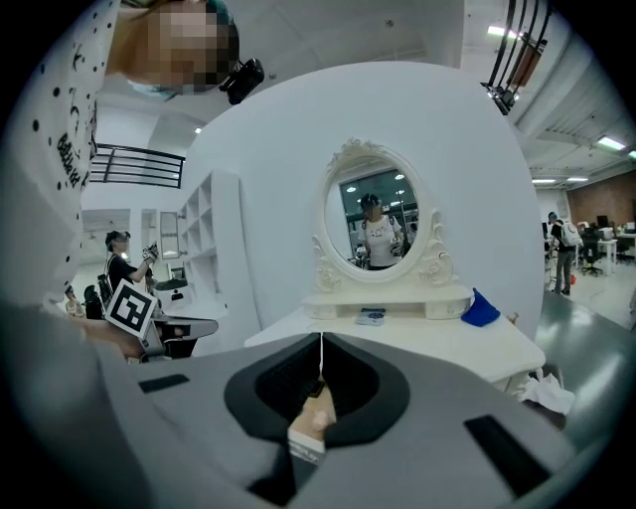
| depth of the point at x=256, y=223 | 1076 mm |
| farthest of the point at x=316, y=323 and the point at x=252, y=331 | the point at x=252, y=331 |
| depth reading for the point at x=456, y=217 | 487 mm |
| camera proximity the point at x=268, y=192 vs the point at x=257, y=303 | the point at x=268, y=192 |
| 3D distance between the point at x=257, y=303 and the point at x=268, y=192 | 881 mm |
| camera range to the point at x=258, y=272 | 1118 mm |
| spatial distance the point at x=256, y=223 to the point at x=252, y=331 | 887 mm |
